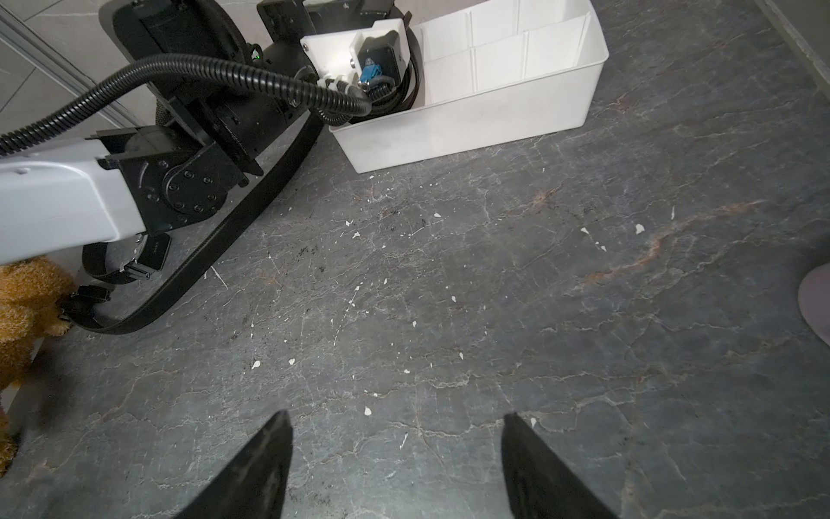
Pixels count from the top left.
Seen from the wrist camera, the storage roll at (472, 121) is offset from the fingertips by 8.1 centimetres right.
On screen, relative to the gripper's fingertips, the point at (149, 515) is lower.
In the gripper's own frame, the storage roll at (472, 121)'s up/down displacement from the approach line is 7.1 centimetres up.
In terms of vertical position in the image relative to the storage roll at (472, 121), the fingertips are further down.
